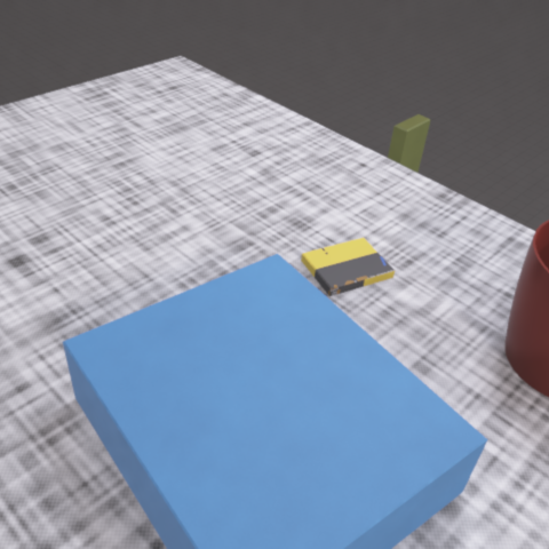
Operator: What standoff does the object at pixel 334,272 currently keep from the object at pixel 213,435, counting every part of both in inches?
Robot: Roughly 1.5 in
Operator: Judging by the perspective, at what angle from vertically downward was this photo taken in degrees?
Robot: Roughly 50 degrees
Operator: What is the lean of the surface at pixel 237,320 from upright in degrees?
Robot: Roughly 90 degrees
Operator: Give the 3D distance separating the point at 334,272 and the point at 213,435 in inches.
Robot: Roughly 7.1 in
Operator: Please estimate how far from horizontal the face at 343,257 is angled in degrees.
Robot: Roughly 0 degrees
